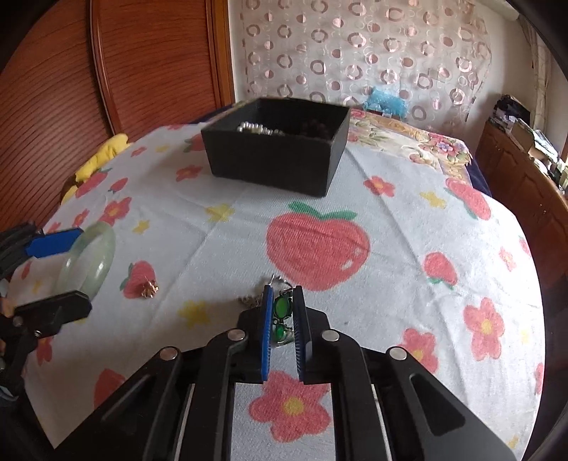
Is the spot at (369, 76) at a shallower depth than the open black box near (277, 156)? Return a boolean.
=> false
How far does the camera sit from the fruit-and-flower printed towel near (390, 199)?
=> 19.5cm
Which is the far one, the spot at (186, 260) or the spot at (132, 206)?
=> the spot at (132, 206)
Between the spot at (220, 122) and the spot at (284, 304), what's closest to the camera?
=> the spot at (284, 304)
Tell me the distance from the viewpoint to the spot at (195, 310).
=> 13.0cm
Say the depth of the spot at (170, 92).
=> 78.2cm
